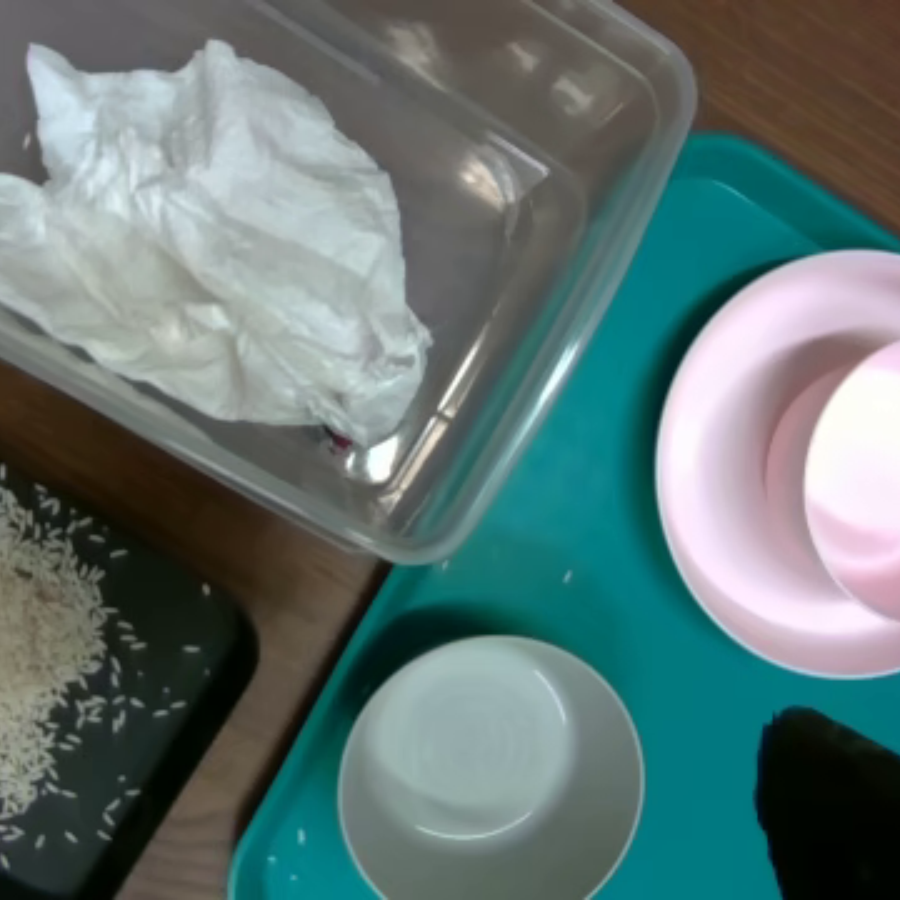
(1) How far ahead of the fingertips, in the direction they point, is the bowl near (491, 771)?
Solution: Around 19 centimeters to go.
(2) Looking at the image, is the bowl near (491, 771) situated on the gripper's left or right?
Solution: I'd say right.
(3) For the tool to point directly at the bowl near (491, 771), does it move up or down in the camera picture?
Solution: Down, in the camera frame.
